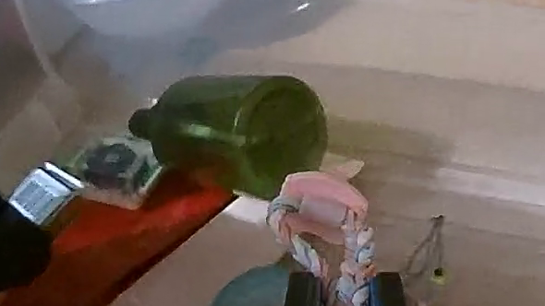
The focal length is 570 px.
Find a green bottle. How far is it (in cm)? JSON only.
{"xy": [241, 132], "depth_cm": 17.5}
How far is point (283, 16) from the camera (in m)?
0.191
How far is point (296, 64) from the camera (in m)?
0.205
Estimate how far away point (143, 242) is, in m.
0.189
